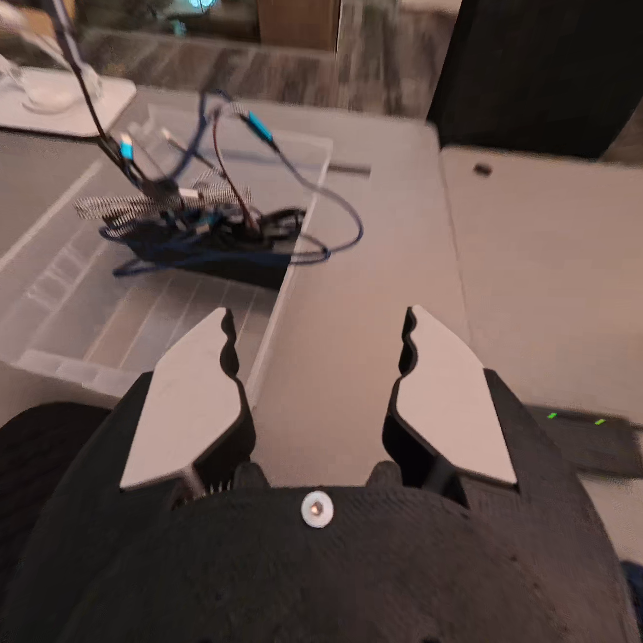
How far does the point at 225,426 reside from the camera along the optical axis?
2.74 inches

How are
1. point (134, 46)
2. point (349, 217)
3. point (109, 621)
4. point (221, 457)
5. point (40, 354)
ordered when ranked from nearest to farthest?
point (109, 621)
point (221, 457)
point (40, 354)
point (349, 217)
point (134, 46)

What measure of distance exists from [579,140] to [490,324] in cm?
64.1

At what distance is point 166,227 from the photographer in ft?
0.851

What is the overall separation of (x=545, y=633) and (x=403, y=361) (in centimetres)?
7.6

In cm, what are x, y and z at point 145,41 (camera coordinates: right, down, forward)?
(-135.4, -215.7, 207.9)

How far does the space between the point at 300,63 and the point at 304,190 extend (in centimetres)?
242.9

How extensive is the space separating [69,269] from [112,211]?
67 millimetres

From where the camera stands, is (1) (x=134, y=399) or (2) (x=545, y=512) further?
(1) (x=134, y=399)

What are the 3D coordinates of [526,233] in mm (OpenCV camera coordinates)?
(330, -142, 435)

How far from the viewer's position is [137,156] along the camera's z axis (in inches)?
10.64

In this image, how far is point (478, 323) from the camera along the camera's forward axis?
13.65 inches

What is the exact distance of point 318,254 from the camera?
34.7 cm

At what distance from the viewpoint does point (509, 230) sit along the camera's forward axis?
436 millimetres

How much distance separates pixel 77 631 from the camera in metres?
0.038

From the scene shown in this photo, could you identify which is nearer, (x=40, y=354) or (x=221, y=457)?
(x=221, y=457)

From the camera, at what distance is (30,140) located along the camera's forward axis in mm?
414

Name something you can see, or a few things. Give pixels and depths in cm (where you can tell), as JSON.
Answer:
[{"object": "white stand", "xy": [59, 97], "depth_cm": 44.8}, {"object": "clear plastic bin", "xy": [70, 306]}]
